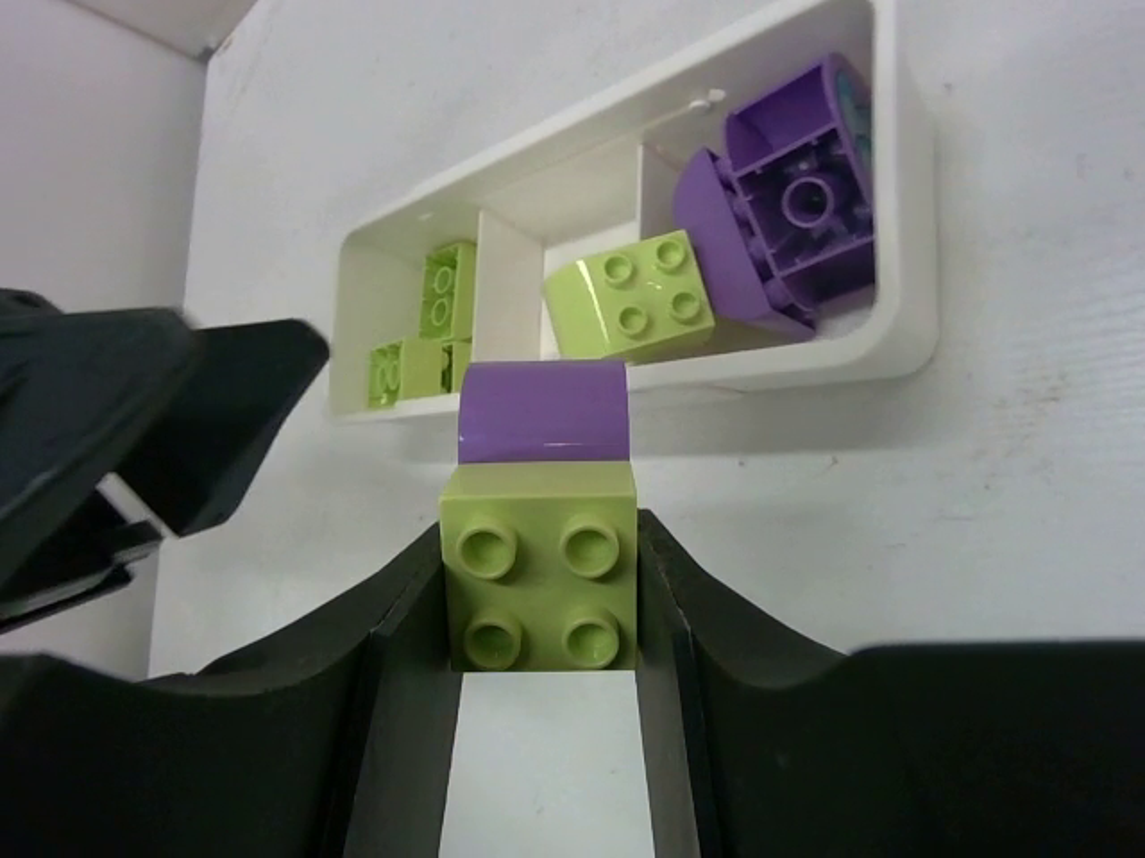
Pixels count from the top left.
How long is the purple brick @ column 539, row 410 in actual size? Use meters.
Around 0.031 metres.
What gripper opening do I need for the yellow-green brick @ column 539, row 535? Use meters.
Around 0.031 metres.
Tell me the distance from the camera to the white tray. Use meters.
Around 0.272 metres.
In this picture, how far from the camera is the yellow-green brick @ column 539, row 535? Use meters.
Around 0.114 metres.
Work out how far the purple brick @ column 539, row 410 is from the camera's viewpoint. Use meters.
Around 0.132 metres.
